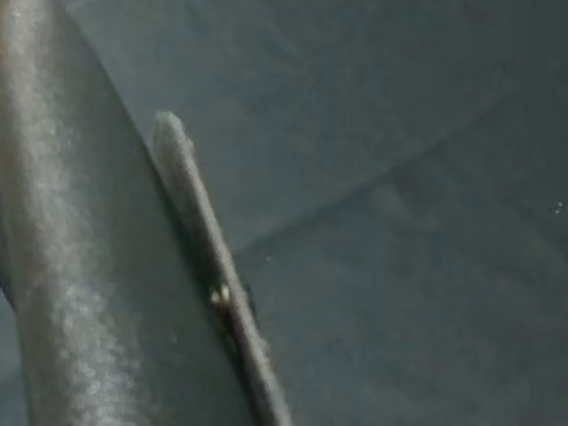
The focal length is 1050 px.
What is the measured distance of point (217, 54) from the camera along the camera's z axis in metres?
0.553

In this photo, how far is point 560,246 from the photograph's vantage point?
1.518 ft

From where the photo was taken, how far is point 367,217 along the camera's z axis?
1.565 ft

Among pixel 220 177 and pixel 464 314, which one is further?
pixel 220 177

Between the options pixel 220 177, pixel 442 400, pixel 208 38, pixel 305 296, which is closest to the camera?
pixel 442 400

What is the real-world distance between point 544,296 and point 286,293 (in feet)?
0.344

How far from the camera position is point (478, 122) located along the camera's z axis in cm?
51.3

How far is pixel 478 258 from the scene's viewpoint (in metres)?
0.460

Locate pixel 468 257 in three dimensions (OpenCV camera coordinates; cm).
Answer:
(7.8, 1.9, 46.1)

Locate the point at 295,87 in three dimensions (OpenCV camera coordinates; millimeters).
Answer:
(5, -63, 534)

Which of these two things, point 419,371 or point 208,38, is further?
point 208,38

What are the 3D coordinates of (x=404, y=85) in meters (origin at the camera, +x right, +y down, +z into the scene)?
(0.059, -0.062, 0.531)

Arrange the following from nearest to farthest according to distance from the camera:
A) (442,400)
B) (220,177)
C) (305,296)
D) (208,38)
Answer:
(442,400)
(305,296)
(220,177)
(208,38)

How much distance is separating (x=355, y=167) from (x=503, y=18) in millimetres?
127

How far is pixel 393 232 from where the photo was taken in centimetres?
47.1

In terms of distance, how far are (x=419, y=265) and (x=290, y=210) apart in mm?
64

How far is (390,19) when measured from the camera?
1.850ft

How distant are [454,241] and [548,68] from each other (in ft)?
0.392

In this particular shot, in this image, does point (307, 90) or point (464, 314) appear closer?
point (464, 314)

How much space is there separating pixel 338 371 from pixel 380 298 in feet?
0.132

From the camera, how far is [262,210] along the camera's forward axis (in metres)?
0.483

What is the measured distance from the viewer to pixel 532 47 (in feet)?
1.788

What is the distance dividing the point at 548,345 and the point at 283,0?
0.247 m
